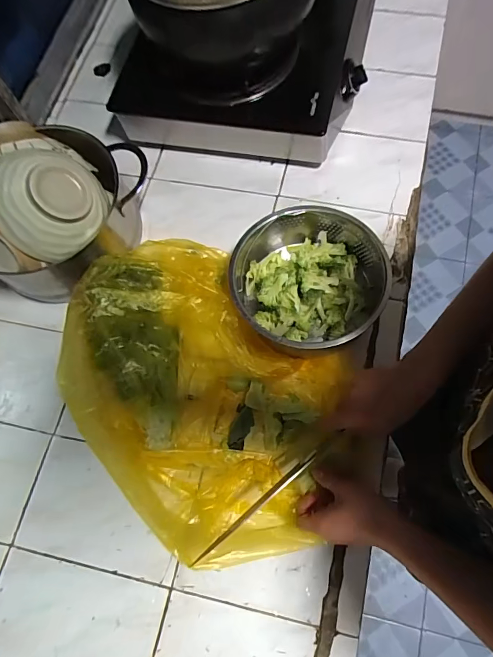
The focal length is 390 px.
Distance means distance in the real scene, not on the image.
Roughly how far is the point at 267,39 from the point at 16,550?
30.59 inches

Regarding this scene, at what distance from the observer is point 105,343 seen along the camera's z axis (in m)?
0.509

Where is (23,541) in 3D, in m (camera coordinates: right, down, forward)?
(-0.289, 0.283, 0.511)

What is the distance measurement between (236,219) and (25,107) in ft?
1.366

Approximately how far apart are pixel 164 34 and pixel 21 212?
309 millimetres

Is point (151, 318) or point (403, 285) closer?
point (151, 318)

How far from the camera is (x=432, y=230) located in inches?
55.59

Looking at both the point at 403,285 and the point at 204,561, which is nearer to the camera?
the point at 204,561

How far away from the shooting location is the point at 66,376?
490 millimetres

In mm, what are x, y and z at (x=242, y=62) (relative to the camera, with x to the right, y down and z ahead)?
(0, -372, 606)

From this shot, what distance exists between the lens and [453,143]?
1.504 metres

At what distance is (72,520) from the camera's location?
0.513 meters

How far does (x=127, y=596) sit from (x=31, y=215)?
48.0 centimetres

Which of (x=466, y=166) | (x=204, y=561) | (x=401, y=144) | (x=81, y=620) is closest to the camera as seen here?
(x=204, y=561)

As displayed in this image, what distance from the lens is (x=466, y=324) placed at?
0.384 metres

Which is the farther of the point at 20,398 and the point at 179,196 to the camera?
the point at 179,196

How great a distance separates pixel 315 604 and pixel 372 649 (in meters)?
0.787

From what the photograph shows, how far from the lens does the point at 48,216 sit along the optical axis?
1.696 ft

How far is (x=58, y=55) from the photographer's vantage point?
2.957 ft

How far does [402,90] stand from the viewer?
71.3 cm

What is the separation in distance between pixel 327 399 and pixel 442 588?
256mm

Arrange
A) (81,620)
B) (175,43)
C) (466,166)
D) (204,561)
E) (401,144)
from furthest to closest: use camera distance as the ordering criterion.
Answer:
1. (466,166)
2. (401,144)
3. (175,43)
4. (81,620)
5. (204,561)

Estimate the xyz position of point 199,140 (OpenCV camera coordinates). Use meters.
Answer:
(-0.070, -0.299, 0.686)
